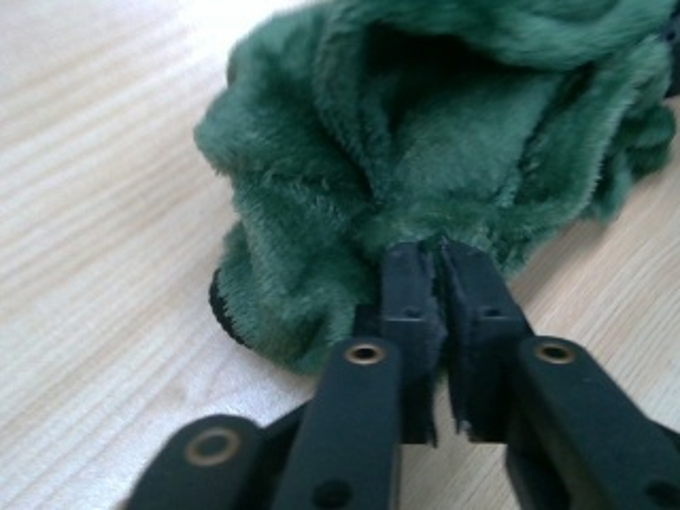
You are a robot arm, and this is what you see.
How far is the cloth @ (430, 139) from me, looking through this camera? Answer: approximately 11.6 cm
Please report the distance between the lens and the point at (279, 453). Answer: approximately 6.2 cm
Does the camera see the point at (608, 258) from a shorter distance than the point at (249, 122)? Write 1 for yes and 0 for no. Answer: 0
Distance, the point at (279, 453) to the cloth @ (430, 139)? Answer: approximately 8.3 cm
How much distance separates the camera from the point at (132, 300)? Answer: approximately 14.2 cm
